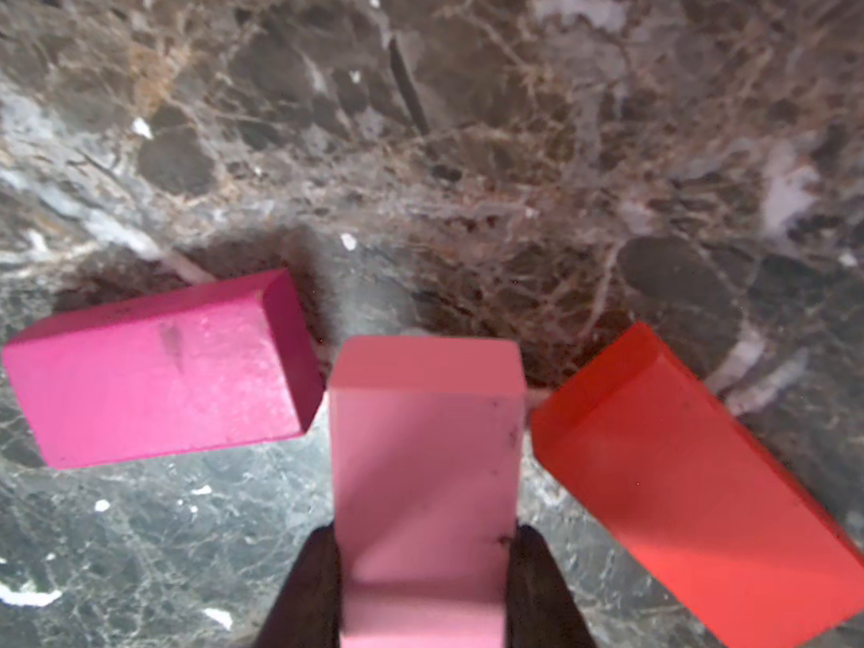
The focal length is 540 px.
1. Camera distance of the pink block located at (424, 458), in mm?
About 80 mm.
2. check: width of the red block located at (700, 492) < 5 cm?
Yep.
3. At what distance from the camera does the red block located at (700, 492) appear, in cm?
About 9.6 cm.
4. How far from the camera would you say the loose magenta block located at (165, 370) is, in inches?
About 4.1 in.
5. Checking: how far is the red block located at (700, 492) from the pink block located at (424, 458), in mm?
About 54 mm.
